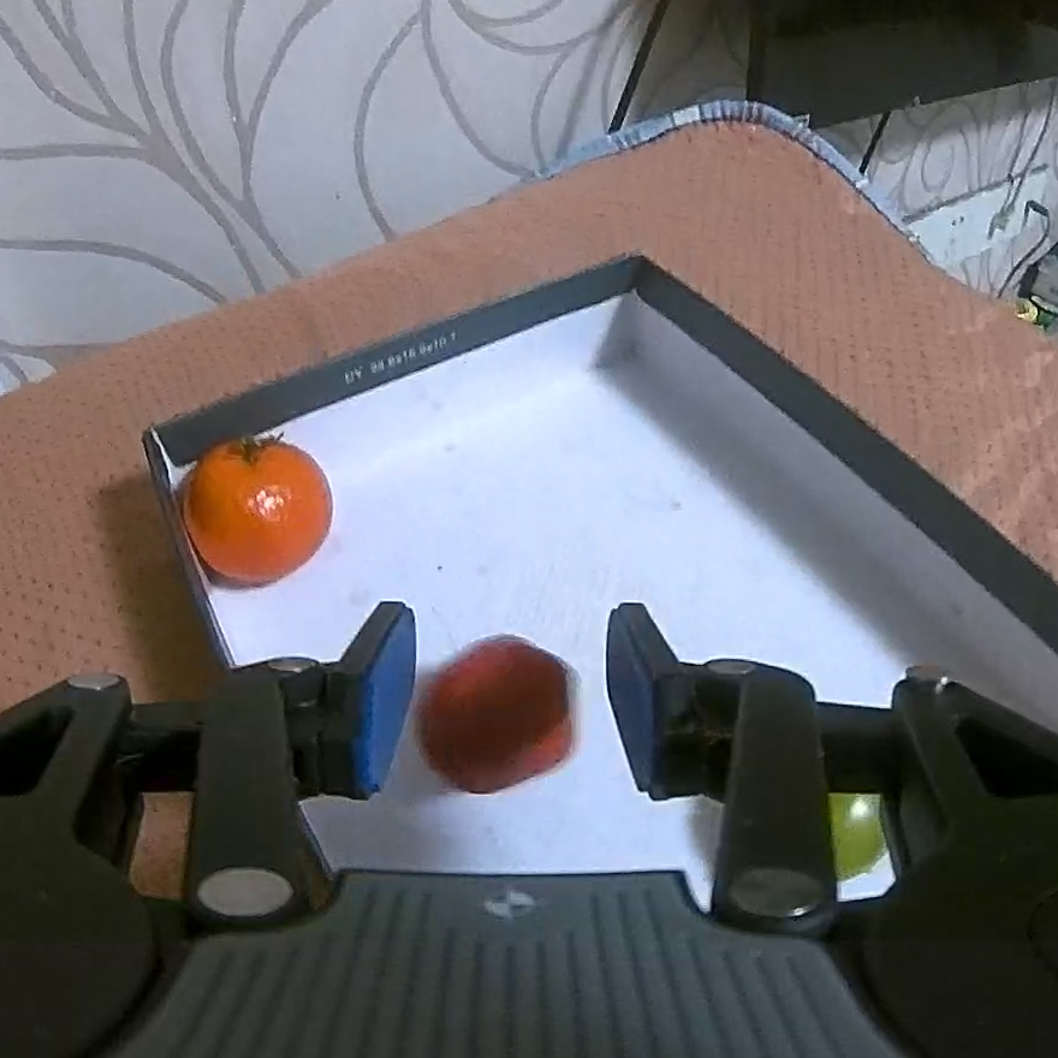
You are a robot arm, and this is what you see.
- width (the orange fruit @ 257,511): 4.2cm
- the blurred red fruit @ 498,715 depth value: 15.3cm
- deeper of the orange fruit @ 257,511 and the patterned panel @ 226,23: the patterned panel
